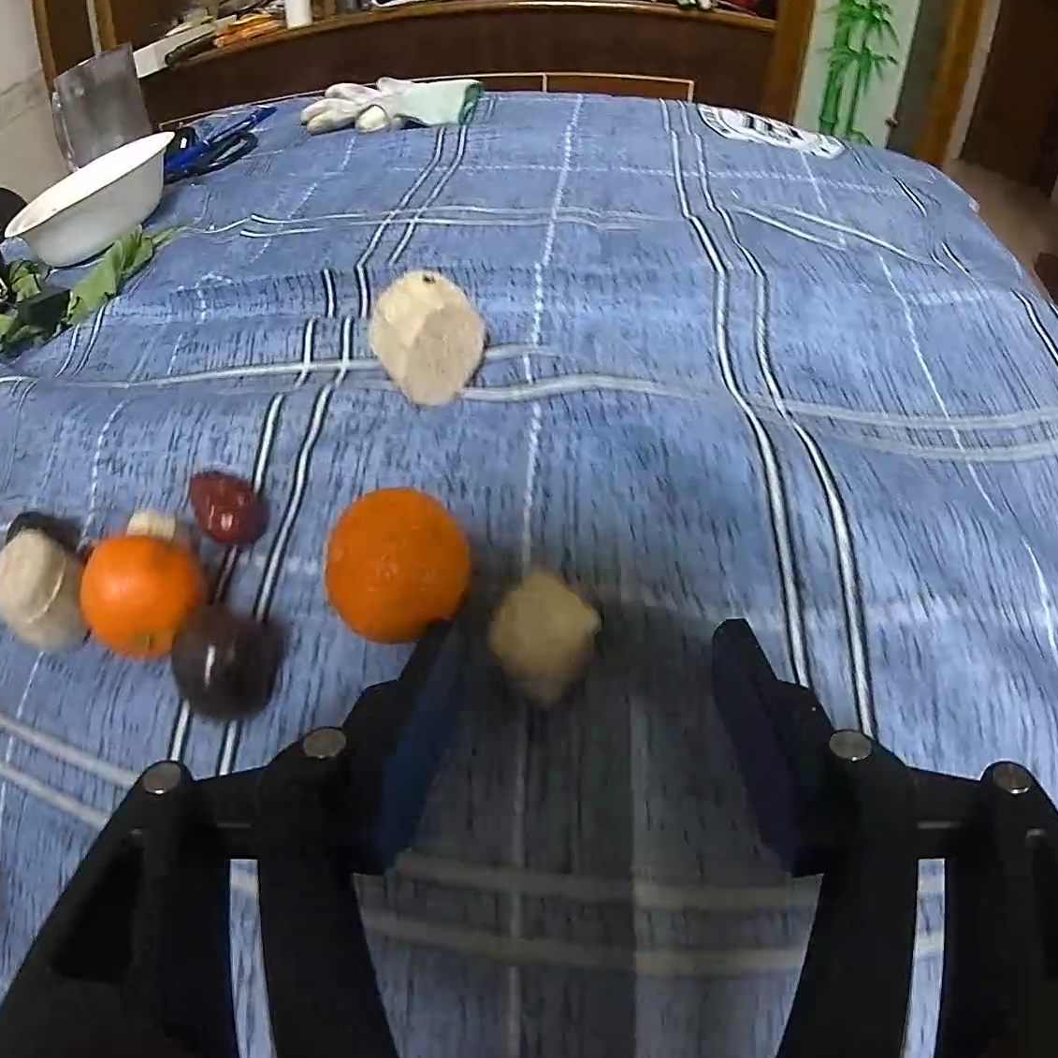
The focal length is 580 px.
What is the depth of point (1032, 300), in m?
0.20
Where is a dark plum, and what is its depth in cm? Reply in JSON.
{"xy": [227, 659], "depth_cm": 10.6}
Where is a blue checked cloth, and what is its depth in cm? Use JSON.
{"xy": [873, 435], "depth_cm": 17.5}
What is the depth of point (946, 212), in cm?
30.7
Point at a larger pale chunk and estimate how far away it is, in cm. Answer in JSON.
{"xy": [428, 339], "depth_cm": 16.3}
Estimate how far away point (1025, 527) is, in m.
0.15
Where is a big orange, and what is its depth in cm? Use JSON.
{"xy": [398, 563], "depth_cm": 11.4}
